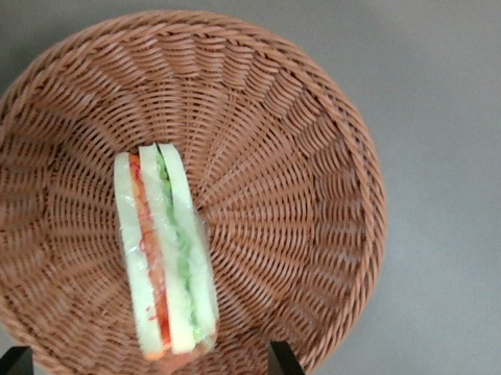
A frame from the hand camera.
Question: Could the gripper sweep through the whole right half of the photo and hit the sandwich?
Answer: no

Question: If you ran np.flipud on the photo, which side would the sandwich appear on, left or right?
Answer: left

